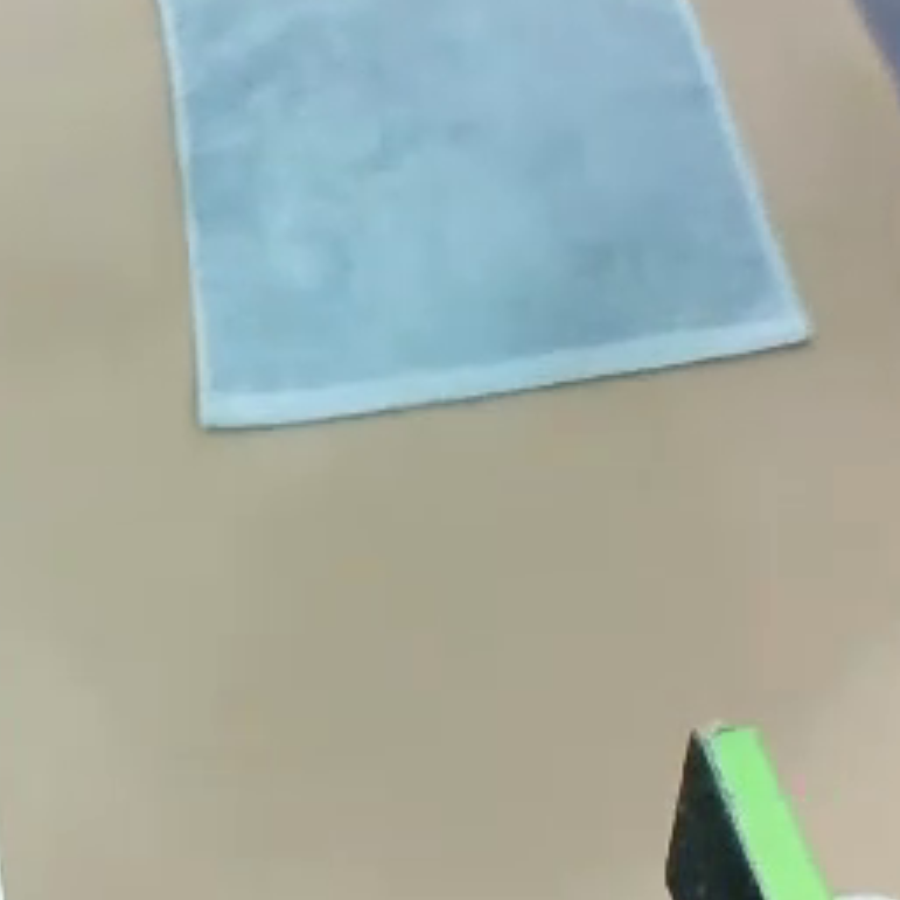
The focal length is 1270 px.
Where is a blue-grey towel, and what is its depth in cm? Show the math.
Pixel: (471, 183)
Opposite edges: (185, 195), (726, 115)
Size in the image = sqrt((726 - 185)^2 + (195 - 115)^2) = 547 px
Real size ≈ 33.4 cm
Distance = focal length * real size / size in the image = 1270 * 33.4 / 547 = 77.5 cm
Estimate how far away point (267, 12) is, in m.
0.79
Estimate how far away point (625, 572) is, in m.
0.64
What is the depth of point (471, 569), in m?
0.64
